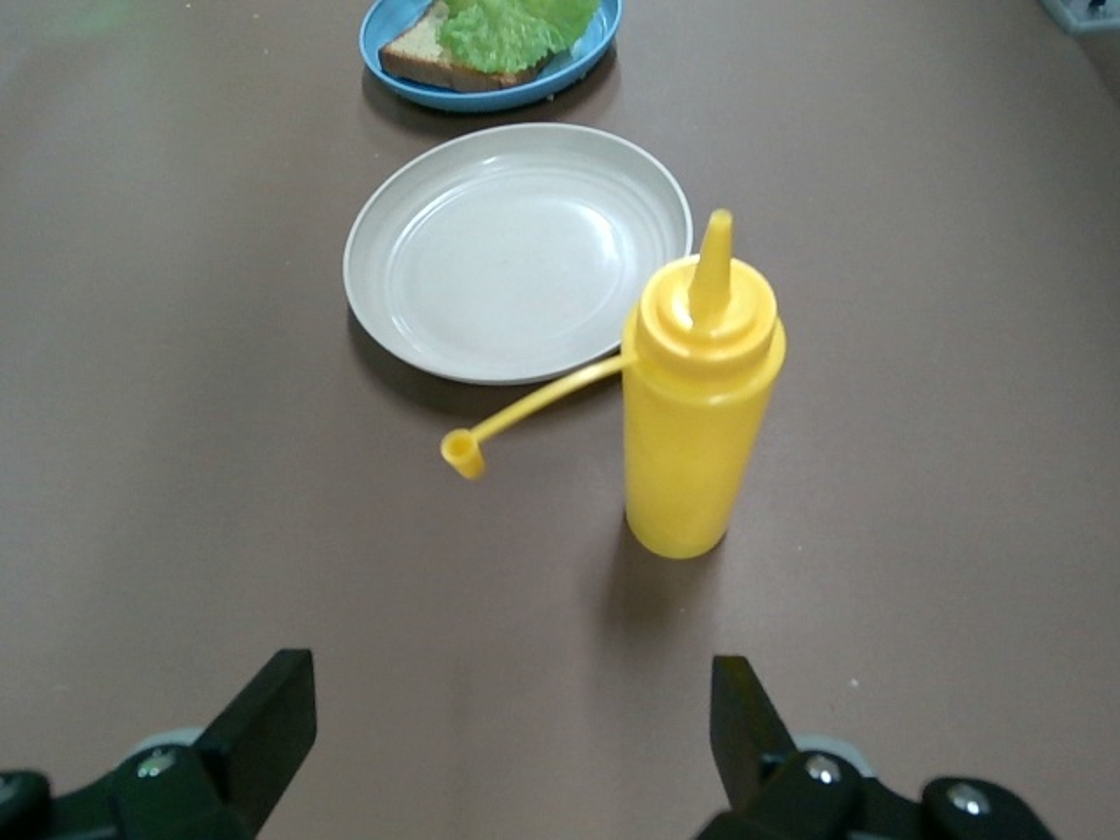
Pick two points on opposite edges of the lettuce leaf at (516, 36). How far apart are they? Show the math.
Actual span ≈ 10.1 cm
Edge pixels: (438, 36), (580, 36)
Span in the image = 580 - 438 = 142 px
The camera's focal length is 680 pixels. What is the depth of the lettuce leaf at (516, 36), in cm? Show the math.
Depth = focal length × actual span / span in the image = 680 × 10.1 / 142 = 48.4 cm
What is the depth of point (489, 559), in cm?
31.5
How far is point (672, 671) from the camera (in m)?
0.283
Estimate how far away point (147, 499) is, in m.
0.349
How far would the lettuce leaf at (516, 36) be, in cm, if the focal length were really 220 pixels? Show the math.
Depth = focal length × actual span / span in the image = 220 × 10.1 / 142 = 15.6 cm
